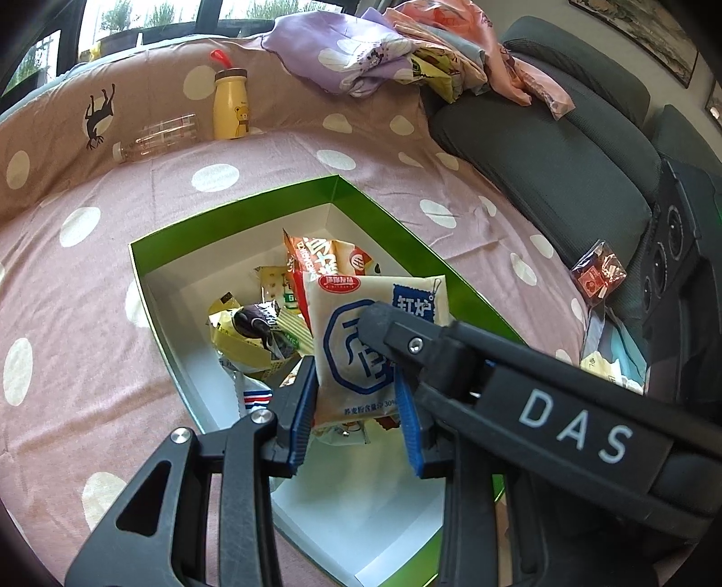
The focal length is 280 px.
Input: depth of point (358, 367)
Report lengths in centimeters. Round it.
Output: About 11 centimetres.
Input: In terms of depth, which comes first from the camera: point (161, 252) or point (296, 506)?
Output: Point (296, 506).
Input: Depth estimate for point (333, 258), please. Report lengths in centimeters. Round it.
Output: About 15 centimetres.
